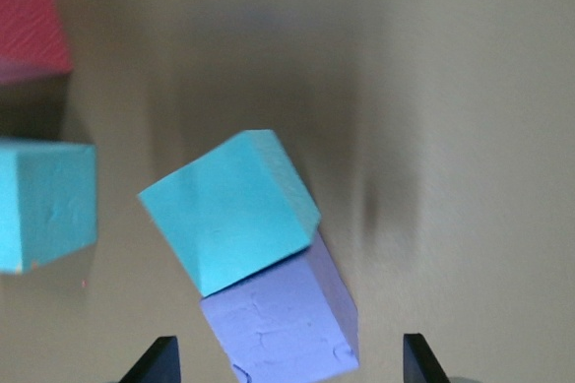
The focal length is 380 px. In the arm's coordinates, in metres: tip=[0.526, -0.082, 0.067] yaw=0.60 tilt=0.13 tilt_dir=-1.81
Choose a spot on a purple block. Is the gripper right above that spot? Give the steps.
Purple block: pixel (286, 325)
Going straight down, the gripper lands at: (298, 316)
Offset right in the picture ≈ -0.006 m
Offset up in the picture ≈ -0.005 m
Picture right, in the arm's axes = (cos(yaw), sin(yaw)) = (cos(0.60), sin(0.60)) = (0.825, 0.565)
Picture up, in the arm's axes = (-sin(yaw), cos(yaw)) = (-0.565, 0.825)
Move = offset right * picture right + offset up * picture up = -0.006 * (0.825, 0.565) + (-0.005) * (-0.565, 0.825) = (-0.002, -0.008) m
Target = tip + move = (0.526, -0.082) + (-0.002, -0.008) = (0.524, -0.090) m
Length of the move = sqrt((-0.002)^2 + (-0.008)^2) = 0.008 m
Lined up (within 0.02 m)? 0.008 < 0.02, so yes
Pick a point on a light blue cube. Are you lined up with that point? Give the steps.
Light blue cube: pixel (46, 177)
Going straight down, the gripper lands at: (298, 316)
Offset right in the picture ≈ -0.135 m
Offset up in the picture ≈ 0.065 m
Picture right, in the arm's axes = (cos(yaw), sin(yaw)) = (cos(0.60), sin(0.60)) = (0.825, 0.565)
Picture up, in the arm's axes = (-sin(yaw), cos(yaw)) = (-0.565, 0.825)
Move = offset right * picture right + offset up * picture up = -0.135 * (0.825, 0.565) + 0.065 * (-0.565, 0.825) = (-0.148, -0.023) m
Target = tip + move = (0.526, -0.082) + (-0.148, -0.023) = (0.378, -0.105) m
Length of the move = sqrt((-0.148)^2 + (-0.023)^2) = 0.150 m
Lined up (within 0.02 m)? 0.150 >= 0.02, so no
